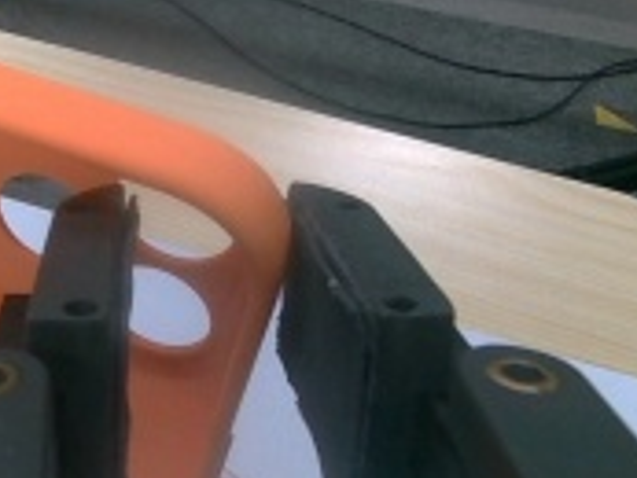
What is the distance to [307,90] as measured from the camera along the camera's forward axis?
55.11 inches

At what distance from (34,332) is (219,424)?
0.153 ft

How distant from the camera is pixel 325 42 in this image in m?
1.48

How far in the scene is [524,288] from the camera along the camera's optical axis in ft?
1.05

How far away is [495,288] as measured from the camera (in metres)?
0.32

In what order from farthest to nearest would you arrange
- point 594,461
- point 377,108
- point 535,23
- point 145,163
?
point 535,23, point 377,108, point 145,163, point 594,461

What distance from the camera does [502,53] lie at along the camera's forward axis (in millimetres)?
1553

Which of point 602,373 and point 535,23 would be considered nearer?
point 602,373

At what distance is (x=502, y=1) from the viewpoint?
5.323 ft

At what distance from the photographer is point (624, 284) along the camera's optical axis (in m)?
0.33

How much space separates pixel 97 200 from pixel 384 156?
0.851 feet

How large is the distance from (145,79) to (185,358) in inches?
10.18

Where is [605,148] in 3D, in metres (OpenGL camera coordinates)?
(0.464, 0.153, -1.462)

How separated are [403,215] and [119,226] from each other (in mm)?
243

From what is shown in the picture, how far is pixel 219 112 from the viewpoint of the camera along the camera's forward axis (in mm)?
339

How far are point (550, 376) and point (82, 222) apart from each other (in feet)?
0.17

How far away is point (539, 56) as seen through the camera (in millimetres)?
1568

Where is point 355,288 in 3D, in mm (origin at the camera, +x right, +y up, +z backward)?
(3, -5, -80)

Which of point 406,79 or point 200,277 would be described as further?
point 406,79

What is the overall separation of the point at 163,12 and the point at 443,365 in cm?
145.2

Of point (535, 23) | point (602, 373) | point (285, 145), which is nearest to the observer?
point (602, 373)

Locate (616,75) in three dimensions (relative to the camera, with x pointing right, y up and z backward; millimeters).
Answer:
(522, 298, -1577)

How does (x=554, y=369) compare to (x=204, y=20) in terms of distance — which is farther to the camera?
(x=204, y=20)
